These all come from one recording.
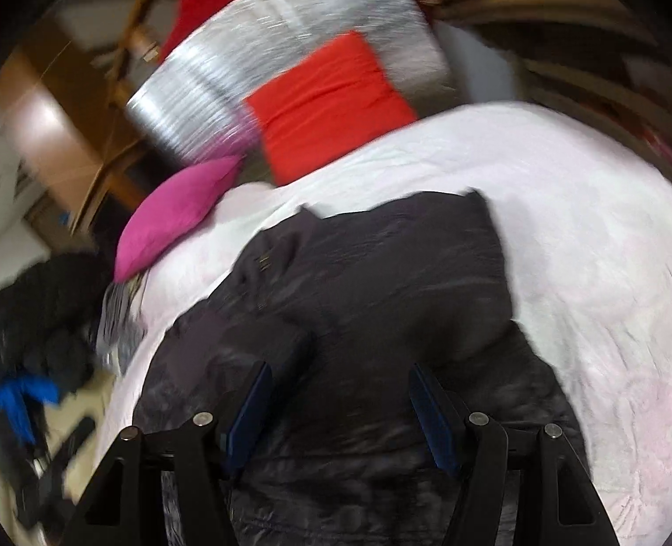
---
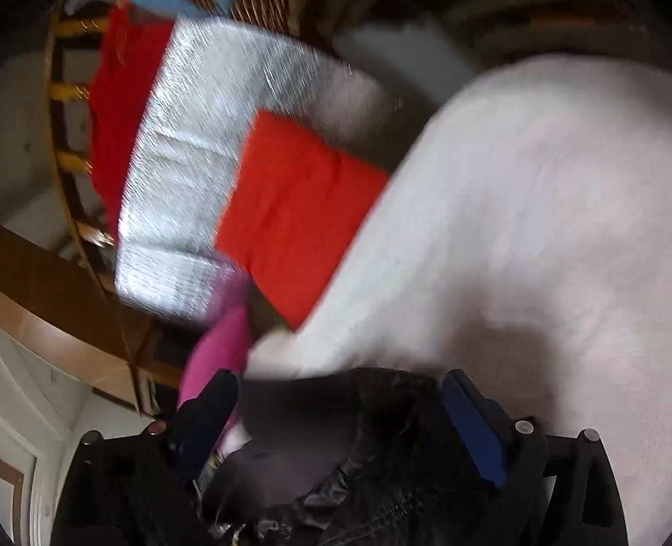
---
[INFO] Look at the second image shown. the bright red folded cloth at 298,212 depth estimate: 53.6 cm.
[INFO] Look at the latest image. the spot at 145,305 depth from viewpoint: 82.0 cm.
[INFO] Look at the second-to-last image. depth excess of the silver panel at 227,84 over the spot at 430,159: 30.6 cm.
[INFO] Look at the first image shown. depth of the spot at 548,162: 23.4 cm.
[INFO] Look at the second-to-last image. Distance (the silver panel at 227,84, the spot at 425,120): 63.4 cm.
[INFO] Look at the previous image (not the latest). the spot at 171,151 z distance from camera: 81.4 cm.
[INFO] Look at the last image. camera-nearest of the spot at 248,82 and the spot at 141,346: The spot at 248,82.
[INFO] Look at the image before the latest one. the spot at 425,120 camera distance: 49.9 cm.
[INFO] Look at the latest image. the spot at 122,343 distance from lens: 74.4 cm.
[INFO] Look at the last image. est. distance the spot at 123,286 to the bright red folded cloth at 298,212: 73.9 cm.
